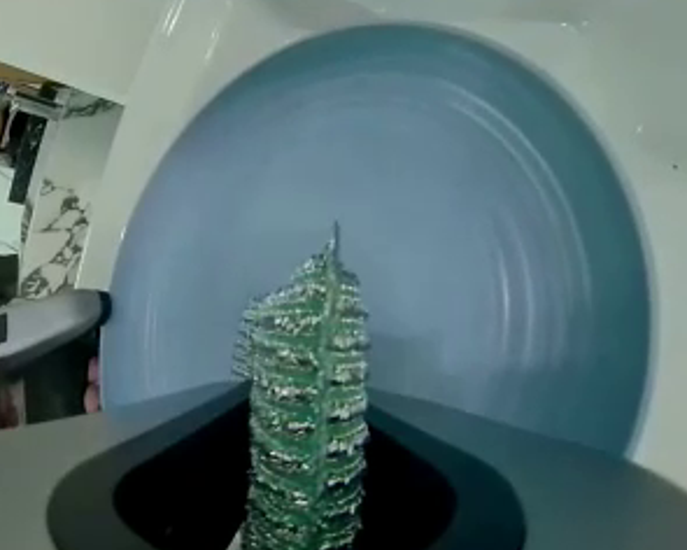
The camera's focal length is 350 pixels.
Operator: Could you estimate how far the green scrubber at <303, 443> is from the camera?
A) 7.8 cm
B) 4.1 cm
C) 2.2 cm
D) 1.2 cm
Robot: A) 7.8 cm
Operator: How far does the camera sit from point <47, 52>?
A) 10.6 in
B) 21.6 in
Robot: A) 10.6 in
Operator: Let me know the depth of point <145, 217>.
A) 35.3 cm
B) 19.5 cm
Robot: B) 19.5 cm
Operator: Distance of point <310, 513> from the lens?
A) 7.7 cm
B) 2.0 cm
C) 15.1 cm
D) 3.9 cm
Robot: A) 7.7 cm
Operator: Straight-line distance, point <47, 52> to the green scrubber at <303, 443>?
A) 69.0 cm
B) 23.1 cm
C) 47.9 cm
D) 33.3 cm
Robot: C) 47.9 cm
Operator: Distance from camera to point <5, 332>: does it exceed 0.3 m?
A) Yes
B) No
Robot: B) No
